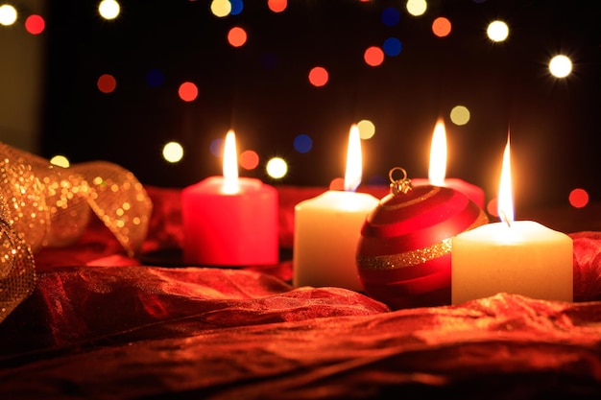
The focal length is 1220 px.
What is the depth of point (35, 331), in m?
0.53
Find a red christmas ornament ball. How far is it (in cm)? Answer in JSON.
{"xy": [414, 245], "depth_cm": 55.8}
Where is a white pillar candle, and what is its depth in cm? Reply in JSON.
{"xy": [511, 255], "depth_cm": 52.8}
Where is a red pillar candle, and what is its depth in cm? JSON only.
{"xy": [229, 218], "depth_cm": 73.0}
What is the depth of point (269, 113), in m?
0.97
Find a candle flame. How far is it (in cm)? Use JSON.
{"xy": [506, 189], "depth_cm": 56.2}
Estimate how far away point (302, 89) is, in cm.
95.3
